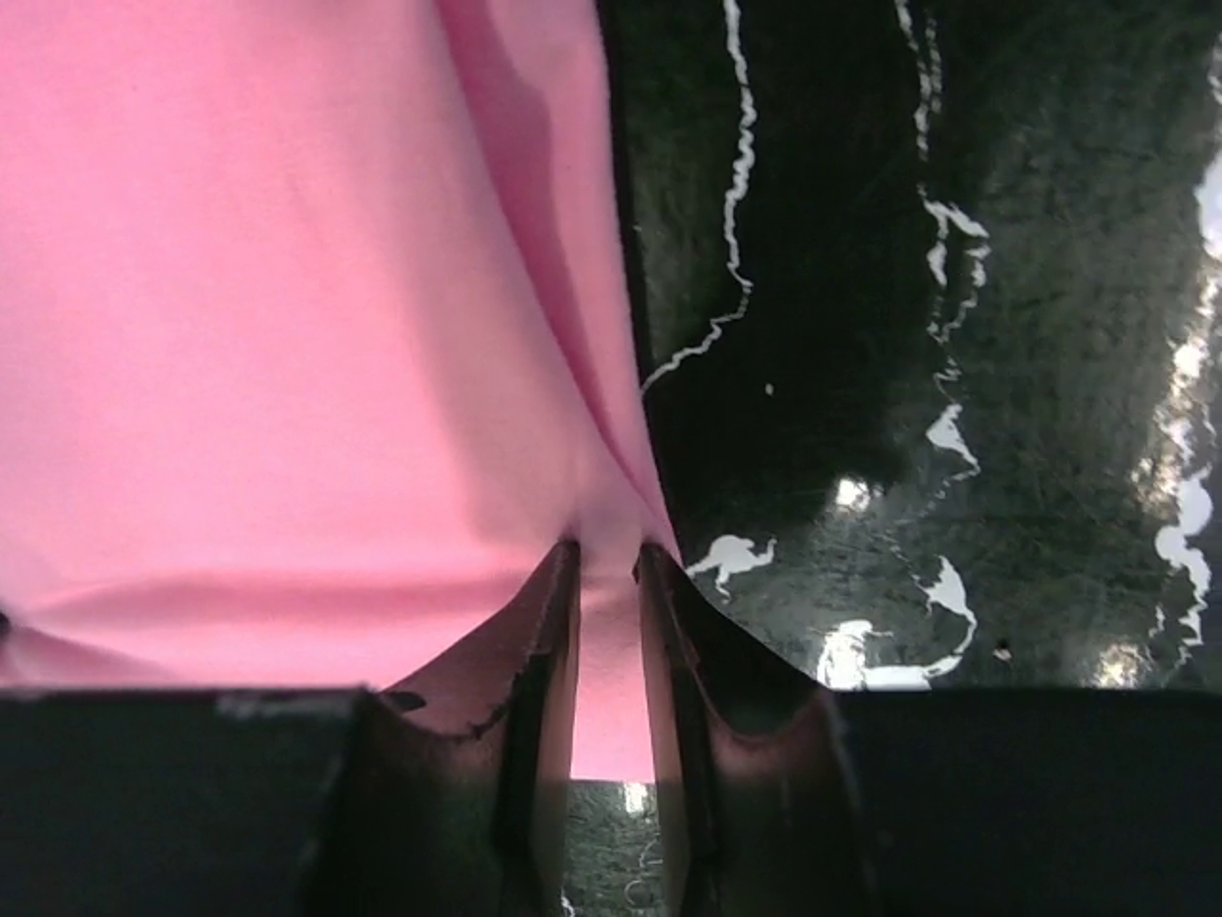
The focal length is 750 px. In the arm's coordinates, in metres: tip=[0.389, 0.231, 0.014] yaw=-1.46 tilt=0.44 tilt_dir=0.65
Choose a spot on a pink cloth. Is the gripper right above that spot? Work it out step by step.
Pink cloth: pixel (319, 381)
Going straight down, the gripper lands at: (611, 561)
Gap right in the image ≈ -0.055 m
Gap up in the image ≈ 0.035 m
Image right, in the arm's axes = (cos(yaw), sin(yaw)) = (cos(-1.46), sin(-1.46)) = (0.111, -0.994)
Image up, in the arm's axes = (-sin(yaw), cos(yaw)) = (0.994, 0.111)
Move = gap right × image right + gap up × image up = -0.055 × (0.111, -0.994) + 0.035 × (0.994, 0.111) = (0.029, 0.059) m
New position = tip + move = (0.389, 0.231) + (0.029, 0.059) = (0.418, 0.290) m
Length of the move = √(0.029² + 0.059²) = 0.066 m
Lined up (within 0.02 m)? 0.066 ≥ 0.02, so no
